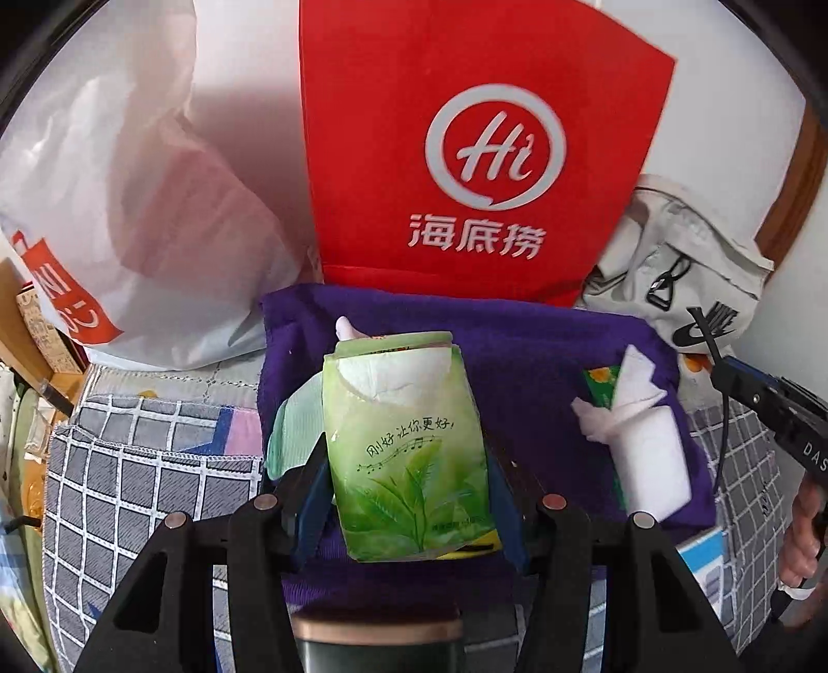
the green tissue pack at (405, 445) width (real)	0.054 m
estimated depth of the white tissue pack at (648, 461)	0.159 m
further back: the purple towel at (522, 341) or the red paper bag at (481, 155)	the purple towel
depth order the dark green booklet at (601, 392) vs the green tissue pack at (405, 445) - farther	the dark green booklet
